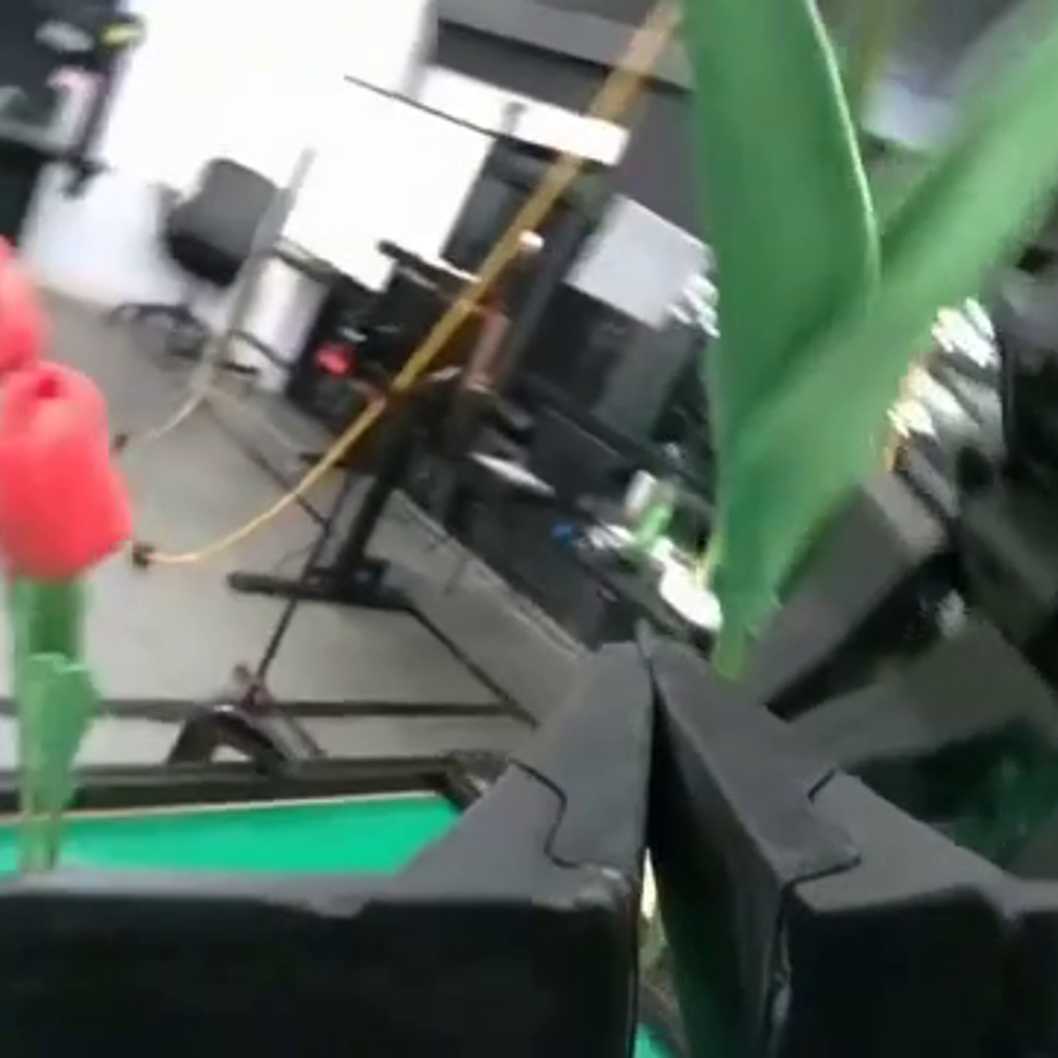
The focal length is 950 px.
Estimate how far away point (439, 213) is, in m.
4.18
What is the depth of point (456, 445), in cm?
243.8
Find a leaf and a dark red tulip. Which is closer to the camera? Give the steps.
Leaf: pixel (797, 454), depth ≈ 12.1 cm
Dark red tulip: pixel (57, 515), depth ≈ 20.1 cm
Comparison: 12.1 < 20.1
Closer: leaf
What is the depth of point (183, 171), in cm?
469.4
